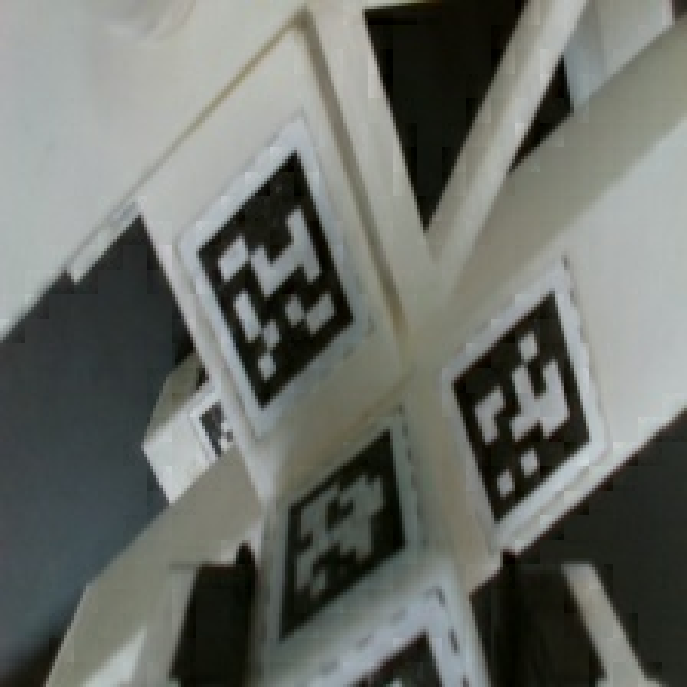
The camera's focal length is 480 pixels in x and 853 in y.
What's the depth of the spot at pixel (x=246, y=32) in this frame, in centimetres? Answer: 8.1 centimetres or so.
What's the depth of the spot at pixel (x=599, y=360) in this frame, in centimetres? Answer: 9.6 centimetres or so.
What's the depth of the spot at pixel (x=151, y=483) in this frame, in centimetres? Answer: 20.7 centimetres or so.
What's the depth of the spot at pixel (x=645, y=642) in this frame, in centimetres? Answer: 22.5 centimetres or so.
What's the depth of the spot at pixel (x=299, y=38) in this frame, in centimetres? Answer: 8.3 centimetres or so.
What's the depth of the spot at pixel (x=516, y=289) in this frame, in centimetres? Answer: 9.3 centimetres or so.
